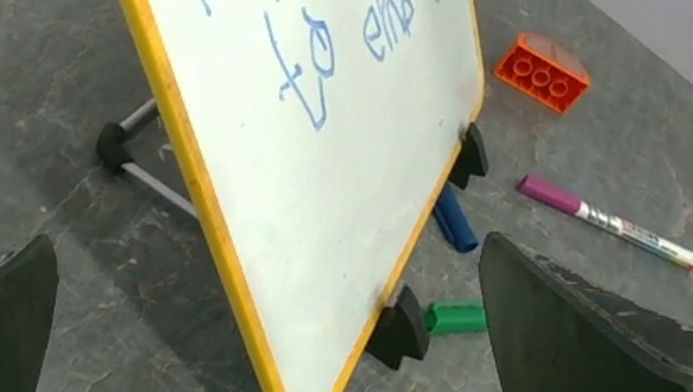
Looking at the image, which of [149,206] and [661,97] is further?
[661,97]

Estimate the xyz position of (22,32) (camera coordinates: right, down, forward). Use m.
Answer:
(-0.163, -0.082, 0.351)

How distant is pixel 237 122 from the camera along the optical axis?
0.711ft

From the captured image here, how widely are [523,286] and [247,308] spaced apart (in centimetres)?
11.2

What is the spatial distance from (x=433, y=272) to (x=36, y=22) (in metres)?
0.24

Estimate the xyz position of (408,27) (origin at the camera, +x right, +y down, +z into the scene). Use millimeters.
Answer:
(29, -81, 353)

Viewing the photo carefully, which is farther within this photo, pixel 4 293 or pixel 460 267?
pixel 460 267

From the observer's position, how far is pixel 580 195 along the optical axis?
50.9 cm

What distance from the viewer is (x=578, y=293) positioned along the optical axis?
115 millimetres

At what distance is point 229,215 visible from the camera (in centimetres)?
21.2

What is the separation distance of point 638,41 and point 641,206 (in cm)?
30.1

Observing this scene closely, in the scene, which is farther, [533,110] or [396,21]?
[533,110]

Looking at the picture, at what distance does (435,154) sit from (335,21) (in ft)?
0.43

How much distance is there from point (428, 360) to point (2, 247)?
0.19 m

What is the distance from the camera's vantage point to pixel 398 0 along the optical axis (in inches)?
13.37

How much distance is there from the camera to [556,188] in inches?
18.73

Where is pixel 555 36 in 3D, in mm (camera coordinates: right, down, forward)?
(186, -144, 672)

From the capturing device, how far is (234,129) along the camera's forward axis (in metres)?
0.21

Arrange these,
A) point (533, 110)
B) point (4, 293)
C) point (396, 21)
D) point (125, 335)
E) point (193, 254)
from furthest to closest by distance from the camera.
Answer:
point (533, 110) > point (396, 21) > point (193, 254) > point (125, 335) > point (4, 293)

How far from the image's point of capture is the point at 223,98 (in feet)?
0.69

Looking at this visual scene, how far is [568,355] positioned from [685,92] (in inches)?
27.46

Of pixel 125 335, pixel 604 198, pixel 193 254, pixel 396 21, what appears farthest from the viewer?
pixel 604 198

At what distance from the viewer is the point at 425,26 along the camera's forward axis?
37.4cm
